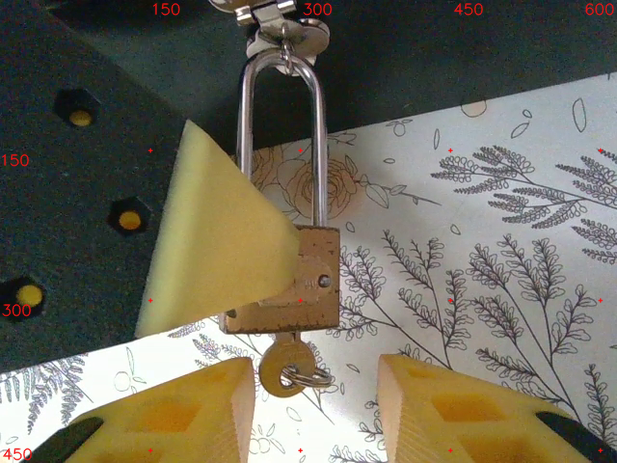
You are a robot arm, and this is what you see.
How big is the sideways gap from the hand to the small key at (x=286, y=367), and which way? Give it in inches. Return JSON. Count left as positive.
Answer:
{"left_in": 0.3}
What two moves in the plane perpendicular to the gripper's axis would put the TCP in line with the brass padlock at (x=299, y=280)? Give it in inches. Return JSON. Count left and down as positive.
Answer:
{"left_in": 0.2, "down_in": -0.9}
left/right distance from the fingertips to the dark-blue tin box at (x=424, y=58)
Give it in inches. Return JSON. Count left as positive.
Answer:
{"left_in": -1.3}
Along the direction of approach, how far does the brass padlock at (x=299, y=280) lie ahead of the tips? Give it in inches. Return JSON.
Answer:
{"result_in": 0.3}
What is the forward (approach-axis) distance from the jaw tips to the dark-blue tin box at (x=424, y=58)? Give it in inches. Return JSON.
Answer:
{"result_in": 2.2}
